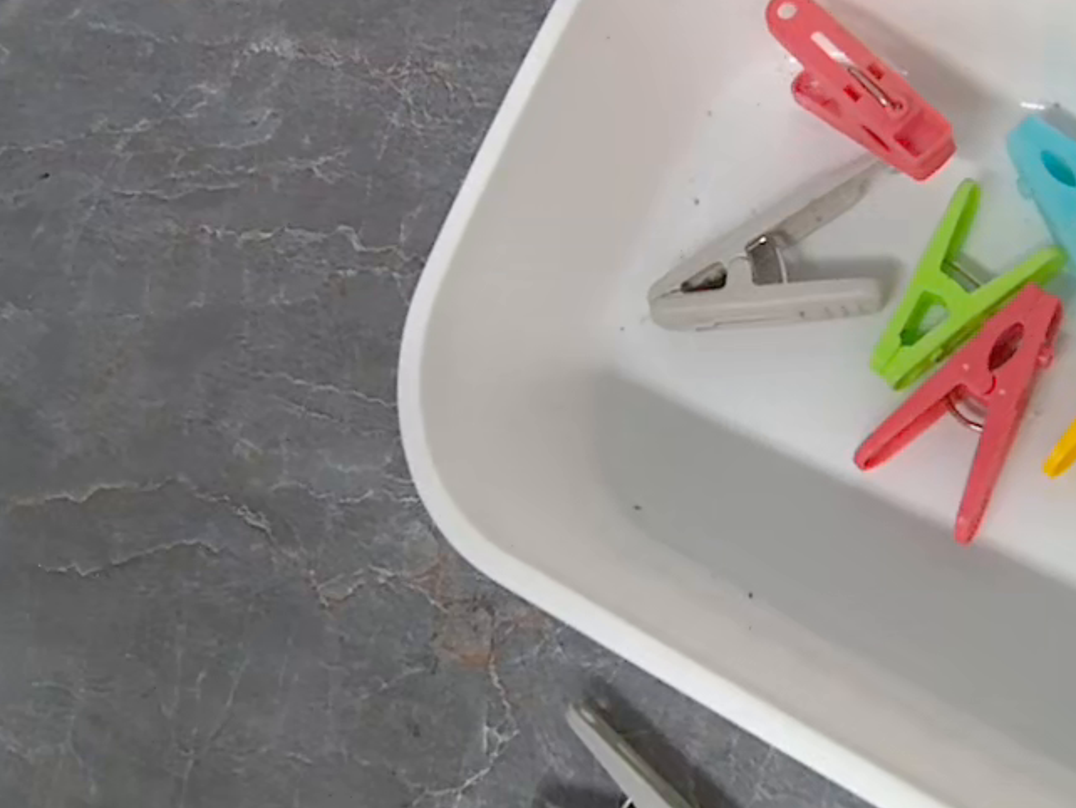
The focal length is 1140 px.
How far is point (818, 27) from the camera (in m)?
0.273
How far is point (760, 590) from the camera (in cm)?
26.8
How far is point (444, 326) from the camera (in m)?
0.247
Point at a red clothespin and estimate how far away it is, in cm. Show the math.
Location: (853, 88)
Opposite edges: (767, 16), (940, 167)
Size in pixels = sqrt((940 - 767)^2 + (167 - 16)^2) = 230 px
Real size: about 5.6 cm
Distance from the camera = focal length * real size / size in pixels = 1140 * 5.6 / 230 = 27.8 cm
